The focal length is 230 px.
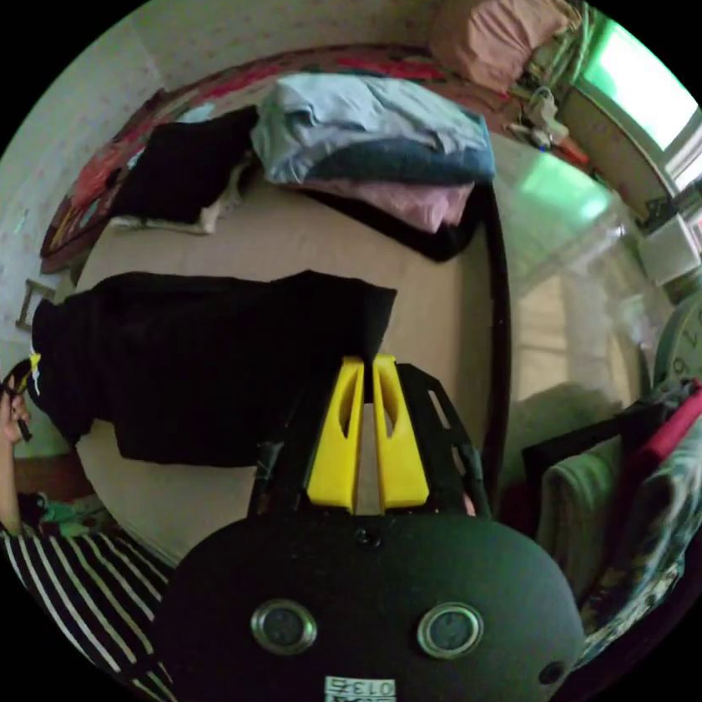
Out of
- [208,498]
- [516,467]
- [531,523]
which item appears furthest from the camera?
[208,498]

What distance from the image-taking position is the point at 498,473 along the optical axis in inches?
8.32

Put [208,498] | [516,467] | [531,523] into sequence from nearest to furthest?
[531,523] → [516,467] → [208,498]

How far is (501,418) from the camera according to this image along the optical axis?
0.232m

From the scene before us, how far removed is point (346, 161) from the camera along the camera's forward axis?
25.6 cm

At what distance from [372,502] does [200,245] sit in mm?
517

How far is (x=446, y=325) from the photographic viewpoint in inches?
11.96

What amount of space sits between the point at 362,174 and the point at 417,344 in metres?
0.253

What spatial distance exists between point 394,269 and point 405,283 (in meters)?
0.027

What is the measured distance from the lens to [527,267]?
0.253 m

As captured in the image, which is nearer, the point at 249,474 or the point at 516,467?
the point at 516,467

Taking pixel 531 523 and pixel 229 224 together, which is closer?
pixel 531 523

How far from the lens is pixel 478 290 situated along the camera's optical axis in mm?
308

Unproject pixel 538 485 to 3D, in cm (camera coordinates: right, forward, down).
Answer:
(17.0, 14.9, 12.2)

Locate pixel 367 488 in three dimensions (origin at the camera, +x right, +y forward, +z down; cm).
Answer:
(2.0, 27.8, 18.1)

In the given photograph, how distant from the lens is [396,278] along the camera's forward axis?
1.061ft

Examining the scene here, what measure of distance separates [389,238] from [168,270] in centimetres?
42.4

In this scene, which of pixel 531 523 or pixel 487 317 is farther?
pixel 487 317

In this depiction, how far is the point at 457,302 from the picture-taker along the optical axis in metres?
0.308

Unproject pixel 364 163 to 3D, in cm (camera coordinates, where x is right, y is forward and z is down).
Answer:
(1.3, 25.6, -24.9)

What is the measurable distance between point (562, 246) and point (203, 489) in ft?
2.253

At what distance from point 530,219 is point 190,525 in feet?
2.477

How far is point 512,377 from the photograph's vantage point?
9.02 inches
